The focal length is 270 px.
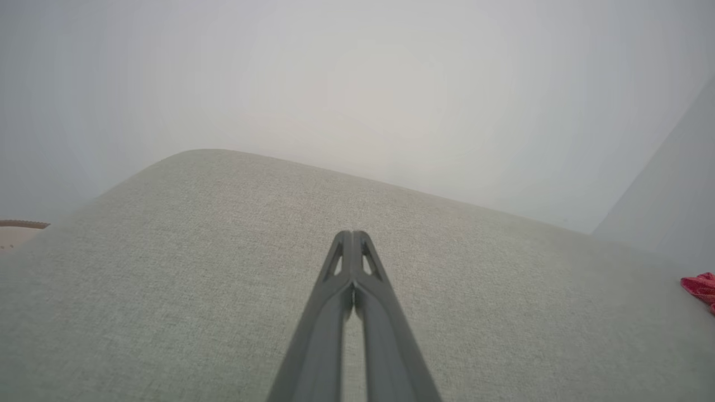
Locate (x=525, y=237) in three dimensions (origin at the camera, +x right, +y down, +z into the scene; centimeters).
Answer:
(25.0, 4.0, 40.2)

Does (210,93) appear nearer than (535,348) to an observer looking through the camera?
No

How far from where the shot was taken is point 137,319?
18.9 cm

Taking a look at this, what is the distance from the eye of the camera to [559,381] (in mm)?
222

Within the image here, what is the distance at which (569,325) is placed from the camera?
0.273m

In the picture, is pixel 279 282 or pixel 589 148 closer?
pixel 279 282

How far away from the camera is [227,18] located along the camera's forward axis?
50.3cm

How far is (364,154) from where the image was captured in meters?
0.624

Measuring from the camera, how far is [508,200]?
0.669 m

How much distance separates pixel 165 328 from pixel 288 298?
88mm

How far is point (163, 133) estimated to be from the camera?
0.621 metres

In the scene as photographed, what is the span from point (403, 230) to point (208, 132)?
0.519 meters

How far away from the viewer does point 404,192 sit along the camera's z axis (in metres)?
0.443

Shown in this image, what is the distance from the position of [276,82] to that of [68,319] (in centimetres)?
51.2

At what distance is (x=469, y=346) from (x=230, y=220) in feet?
0.865

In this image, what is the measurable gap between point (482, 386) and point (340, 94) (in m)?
0.535

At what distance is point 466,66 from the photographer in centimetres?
52.7

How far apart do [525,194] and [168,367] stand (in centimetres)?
73.5

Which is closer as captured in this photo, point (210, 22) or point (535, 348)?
point (535, 348)

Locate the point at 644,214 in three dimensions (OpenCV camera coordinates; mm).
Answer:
(746, 9, 676)

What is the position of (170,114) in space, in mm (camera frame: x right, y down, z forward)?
(-413, -215, 598)
